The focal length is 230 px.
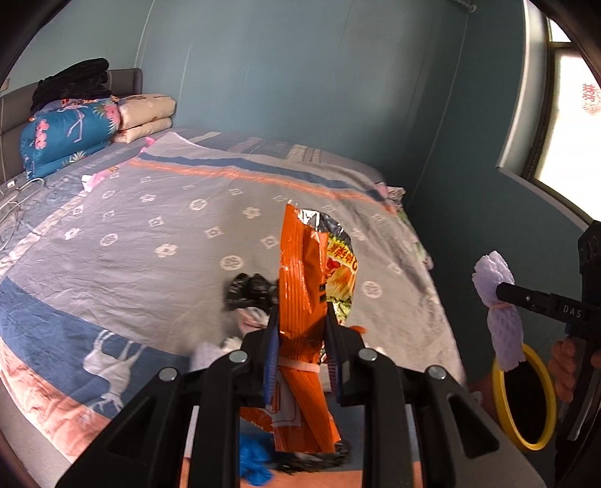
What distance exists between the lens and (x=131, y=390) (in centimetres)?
19.2

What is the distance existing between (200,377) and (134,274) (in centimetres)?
39.7

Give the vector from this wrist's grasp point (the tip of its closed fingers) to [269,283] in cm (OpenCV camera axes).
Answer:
(-5.4, 1.4, 25.8)

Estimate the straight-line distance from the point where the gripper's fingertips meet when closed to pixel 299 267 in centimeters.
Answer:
3.7

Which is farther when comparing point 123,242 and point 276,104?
point 276,104

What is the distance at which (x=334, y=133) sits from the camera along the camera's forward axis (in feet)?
4.882

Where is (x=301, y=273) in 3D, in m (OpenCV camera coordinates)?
(0.000, 0.008, 0.106)

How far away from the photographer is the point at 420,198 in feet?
4.895

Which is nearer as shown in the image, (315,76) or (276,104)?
(315,76)

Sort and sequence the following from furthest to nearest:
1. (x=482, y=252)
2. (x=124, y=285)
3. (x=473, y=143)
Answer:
1. (x=473, y=143)
2. (x=482, y=252)
3. (x=124, y=285)

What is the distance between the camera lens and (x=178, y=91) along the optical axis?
54.35 inches

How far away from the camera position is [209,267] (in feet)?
1.392

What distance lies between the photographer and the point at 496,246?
2.214 feet

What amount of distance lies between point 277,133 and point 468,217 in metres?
1.389

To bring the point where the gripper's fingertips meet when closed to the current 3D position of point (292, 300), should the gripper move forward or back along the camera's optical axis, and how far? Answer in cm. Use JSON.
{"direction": "back", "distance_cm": 2.7}

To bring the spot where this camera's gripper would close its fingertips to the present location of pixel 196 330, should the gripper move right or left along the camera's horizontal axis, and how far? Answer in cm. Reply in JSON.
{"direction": "left", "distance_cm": 15.7}

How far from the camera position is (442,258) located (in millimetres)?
1075

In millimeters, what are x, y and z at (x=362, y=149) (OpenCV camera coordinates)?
(447, -772, 1519)

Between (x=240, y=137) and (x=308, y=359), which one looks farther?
(x=240, y=137)

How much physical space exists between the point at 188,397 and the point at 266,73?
1.845 m

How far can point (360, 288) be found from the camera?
0.465 m

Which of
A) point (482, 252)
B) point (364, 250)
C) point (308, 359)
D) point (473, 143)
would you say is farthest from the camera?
point (473, 143)

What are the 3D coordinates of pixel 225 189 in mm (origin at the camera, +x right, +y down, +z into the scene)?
(-230, -200, 657)

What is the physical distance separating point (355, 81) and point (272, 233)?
141.1cm

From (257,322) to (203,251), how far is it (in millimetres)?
235

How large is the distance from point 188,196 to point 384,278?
0.562 metres

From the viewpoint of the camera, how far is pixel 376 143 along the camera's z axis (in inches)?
58.07
